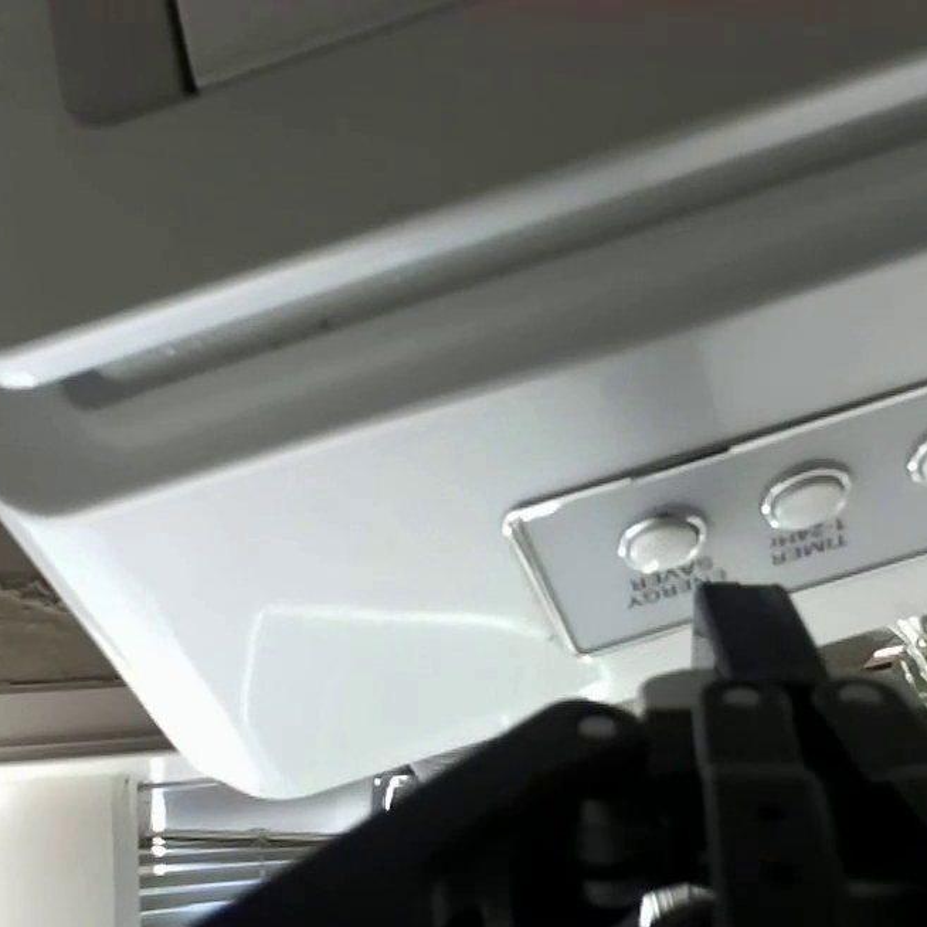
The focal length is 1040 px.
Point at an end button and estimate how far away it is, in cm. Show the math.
Position in the image: (662, 543)
Edges: (621, 554), (702, 532)
Apparent size = √((702 - 621)² + (554 - 532)²) = 84 px
Real size ≈ 1.4 cm
Distance from the camera = focal length · real size / apparent size = 1040 · 1.4 / 84 = 17.3 cm
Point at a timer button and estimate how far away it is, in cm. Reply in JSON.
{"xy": [807, 499], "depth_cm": 17.5}
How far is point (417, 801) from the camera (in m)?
0.107
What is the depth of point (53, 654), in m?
1.133
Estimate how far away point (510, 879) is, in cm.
10.6
